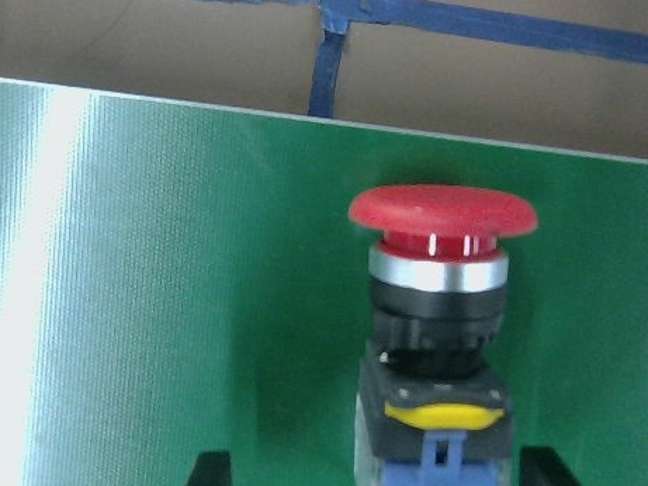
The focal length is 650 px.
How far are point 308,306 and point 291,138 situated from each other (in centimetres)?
4.2

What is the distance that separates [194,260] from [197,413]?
3.9 centimetres

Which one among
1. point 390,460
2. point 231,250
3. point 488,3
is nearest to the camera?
point 390,460

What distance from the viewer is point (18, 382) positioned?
164 millimetres

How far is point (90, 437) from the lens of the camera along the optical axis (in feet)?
0.544

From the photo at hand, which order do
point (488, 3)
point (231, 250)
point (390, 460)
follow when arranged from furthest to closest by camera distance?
point (488, 3), point (231, 250), point (390, 460)

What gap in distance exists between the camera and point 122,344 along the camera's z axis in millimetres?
163

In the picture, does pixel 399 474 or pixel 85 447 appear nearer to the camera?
pixel 399 474

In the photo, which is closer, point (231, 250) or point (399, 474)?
point (399, 474)

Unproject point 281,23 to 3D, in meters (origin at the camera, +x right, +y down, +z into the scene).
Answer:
(-0.014, -0.075, 0.222)

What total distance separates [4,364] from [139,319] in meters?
0.036

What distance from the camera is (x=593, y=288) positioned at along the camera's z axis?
0.166m

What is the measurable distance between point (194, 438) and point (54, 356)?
41 millimetres

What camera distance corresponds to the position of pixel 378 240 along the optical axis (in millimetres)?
153

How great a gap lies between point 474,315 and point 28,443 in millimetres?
115

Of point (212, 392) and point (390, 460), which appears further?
point (212, 392)

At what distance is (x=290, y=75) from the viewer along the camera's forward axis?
22.4 cm

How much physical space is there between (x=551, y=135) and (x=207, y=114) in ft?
0.426

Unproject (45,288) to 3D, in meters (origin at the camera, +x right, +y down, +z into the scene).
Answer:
(-0.069, 0.011, 0.162)

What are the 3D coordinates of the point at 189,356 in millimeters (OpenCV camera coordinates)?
(-34, 28, 164)

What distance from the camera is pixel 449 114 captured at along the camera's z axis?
227 millimetres

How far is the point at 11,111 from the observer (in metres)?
0.156

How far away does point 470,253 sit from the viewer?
0.143 m
